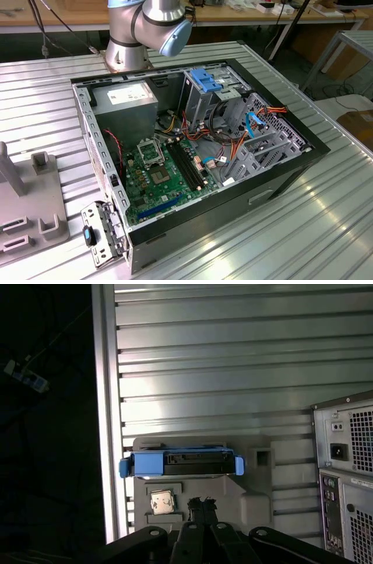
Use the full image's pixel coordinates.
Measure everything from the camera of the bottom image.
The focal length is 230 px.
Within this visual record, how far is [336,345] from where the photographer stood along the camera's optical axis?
1.236 feet

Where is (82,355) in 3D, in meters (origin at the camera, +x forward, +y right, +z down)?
(1.168, -0.530, -0.363)

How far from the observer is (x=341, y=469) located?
32.6 cm

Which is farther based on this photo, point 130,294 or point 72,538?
point 72,538

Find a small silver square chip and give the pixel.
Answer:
(162,501)

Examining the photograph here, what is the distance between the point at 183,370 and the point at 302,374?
0.640 feet

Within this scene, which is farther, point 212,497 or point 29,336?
point 29,336

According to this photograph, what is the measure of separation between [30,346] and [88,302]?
0.37 metres

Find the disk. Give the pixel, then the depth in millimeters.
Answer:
[181, 461], 213 millimeters

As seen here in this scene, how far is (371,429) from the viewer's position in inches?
10.74

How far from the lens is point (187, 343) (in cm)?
37.3

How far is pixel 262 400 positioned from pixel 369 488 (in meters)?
0.18

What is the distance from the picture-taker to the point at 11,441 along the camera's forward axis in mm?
1130

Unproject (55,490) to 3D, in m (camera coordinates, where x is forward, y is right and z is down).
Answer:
(1.135, -0.649, 0.315)

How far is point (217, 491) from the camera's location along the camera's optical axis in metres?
0.36

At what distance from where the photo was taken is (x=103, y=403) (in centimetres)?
36.6

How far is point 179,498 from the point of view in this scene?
35.6 cm

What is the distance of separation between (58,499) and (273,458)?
115.4cm
